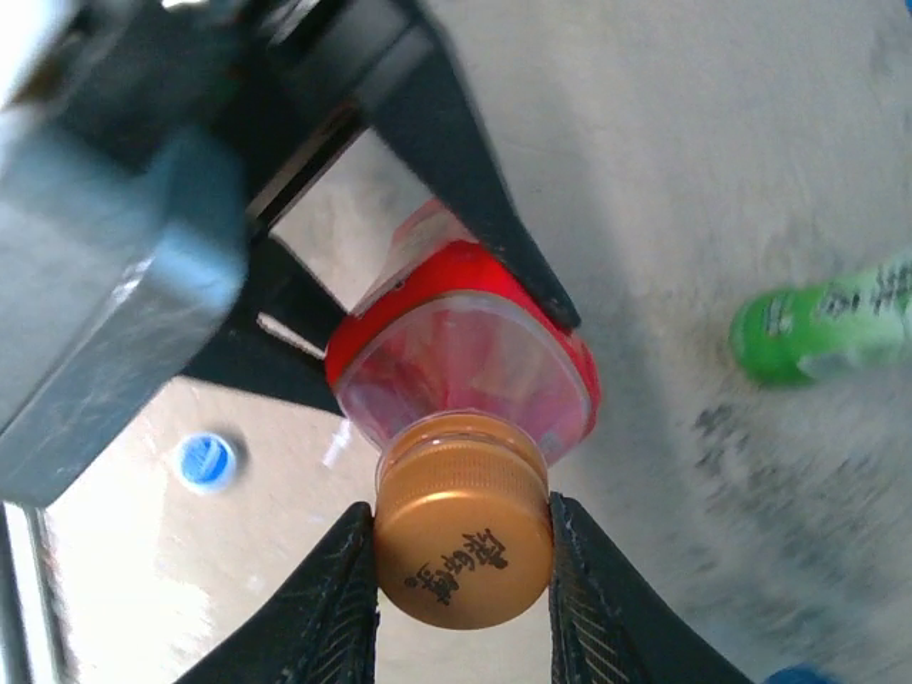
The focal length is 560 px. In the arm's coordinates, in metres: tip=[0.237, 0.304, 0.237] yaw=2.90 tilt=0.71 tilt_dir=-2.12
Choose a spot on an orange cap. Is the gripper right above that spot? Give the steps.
Orange cap: at (463, 542)
Where the gripper would land: (363, 471)
Error right in the image ≈ -0.003 m
Error up in the image ≈ -0.001 m
Image right, in the arm's axes = (cos(yaw), sin(yaw)) = (cos(2.90), sin(2.90)) = (-0.971, 0.239)
Image up, in the arm's axes = (-sin(yaw), cos(yaw)) = (-0.239, -0.971)
Move = error right · image right + error up · image up = -0.003 · (-0.971, 0.239) + (-0.001) · (-0.239, -0.971) = (0.003, 0.000) m
Goal = tip + move = (0.237, 0.304) + (0.003, 0.000) = (0.240, 0.304) m
Length of the move = √(0.003² + 0.000²) = 0.003 m
Lined up (within 0.02 m)? 0.003 < 0.02, so yes
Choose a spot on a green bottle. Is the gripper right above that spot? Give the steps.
Green bottle: at (805, 335)
Where the gripper would land: (363, 471)
Error right in the image ≈ 0.247 m
Error up in the image ≈ 0.075 m
Image right, in the arm's axes = (cos(yaw), sin(yaw)) = (cos(2.90), sin(2.90)) = (-0.971, 0.239)
Image up, in the arm's axes = (-sin(yaw), cos(yaw)) = (-0.239, -0.971)
Move = error right · image right + error up · image up = 0.247 · (-0.971, 0.239) + 0.075 · (-0.239, -0.971) = (-0.258, -0.014) m
Goal = tip + move = (0.237, 0.304) + (-0.258, -0.014) = (-0.021, 0.290) m
Length of the move = √((-0.258)² + (-0.014)²) = 0.258 m
Lined up (within 0.02 m)? 0.258 ≥ 0.02, so no
